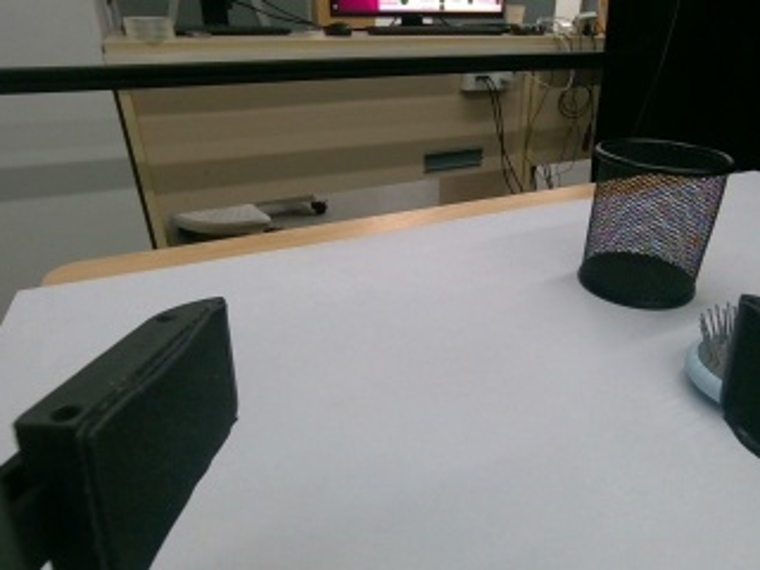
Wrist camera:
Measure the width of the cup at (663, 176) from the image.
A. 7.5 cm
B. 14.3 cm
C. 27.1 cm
A.
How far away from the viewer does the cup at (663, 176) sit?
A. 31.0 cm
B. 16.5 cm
A.
